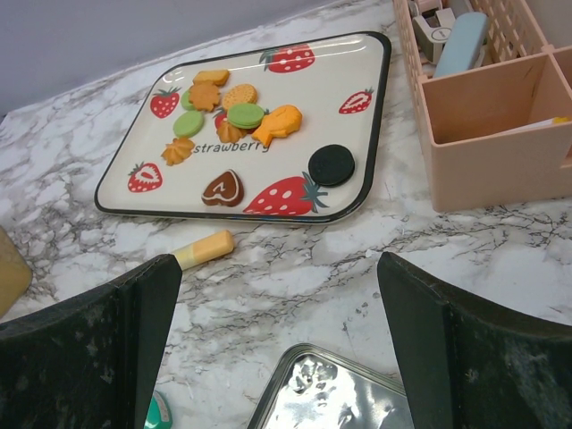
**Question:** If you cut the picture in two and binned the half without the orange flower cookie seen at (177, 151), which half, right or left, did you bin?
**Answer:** right

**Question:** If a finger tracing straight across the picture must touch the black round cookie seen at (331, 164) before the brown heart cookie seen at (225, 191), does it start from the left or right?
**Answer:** right

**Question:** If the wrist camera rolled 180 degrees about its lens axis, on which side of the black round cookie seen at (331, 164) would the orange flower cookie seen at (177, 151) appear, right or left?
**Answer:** right

